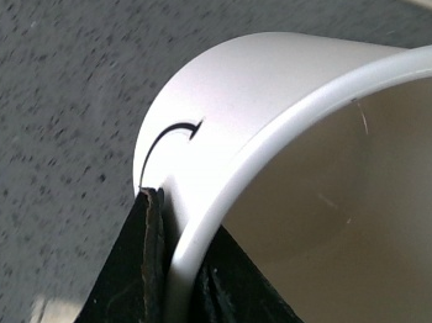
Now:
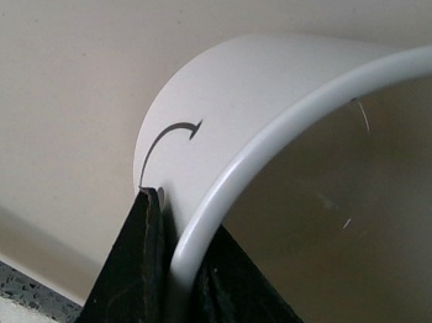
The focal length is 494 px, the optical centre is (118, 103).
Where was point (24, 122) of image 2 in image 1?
out of view
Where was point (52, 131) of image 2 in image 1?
out of view
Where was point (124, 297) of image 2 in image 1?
on the gripper
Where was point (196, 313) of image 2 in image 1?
on the gripper
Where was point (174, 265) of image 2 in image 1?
on the gripper
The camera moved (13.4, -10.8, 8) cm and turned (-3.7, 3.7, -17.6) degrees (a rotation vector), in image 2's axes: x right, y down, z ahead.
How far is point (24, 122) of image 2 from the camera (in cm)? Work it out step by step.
Same point in image 1: out of view, so can't triangulate
Estimated depth ≈ 16.1 cm
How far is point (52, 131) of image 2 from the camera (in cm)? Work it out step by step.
Same point in image 1: out of view, so can't triangulate
Estimated depth ≈ 16.3 cm
